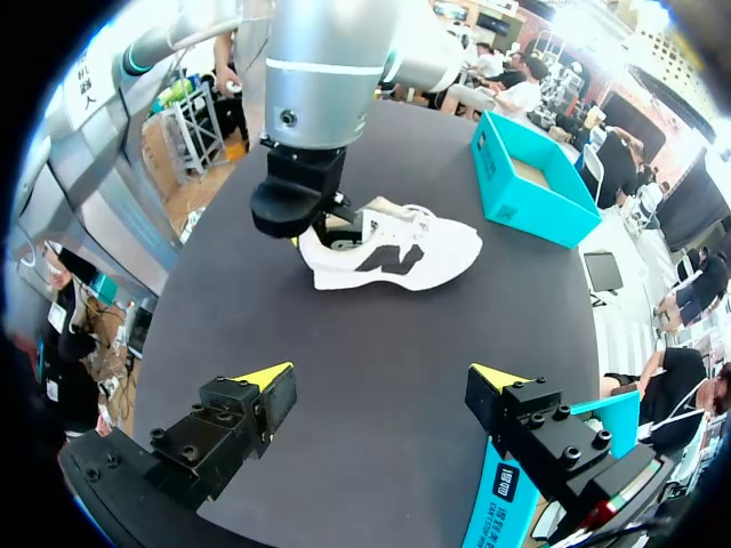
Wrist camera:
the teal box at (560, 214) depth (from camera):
42.6 cm.
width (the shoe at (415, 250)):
12.0 cm.
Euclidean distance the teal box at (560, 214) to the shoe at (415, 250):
38.7 cm.
